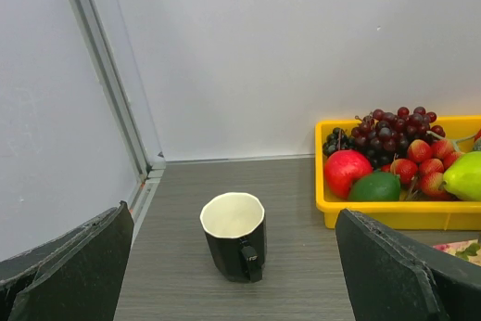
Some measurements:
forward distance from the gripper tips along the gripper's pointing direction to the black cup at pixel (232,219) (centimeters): 19.6
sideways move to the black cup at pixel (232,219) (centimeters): 1.3 left
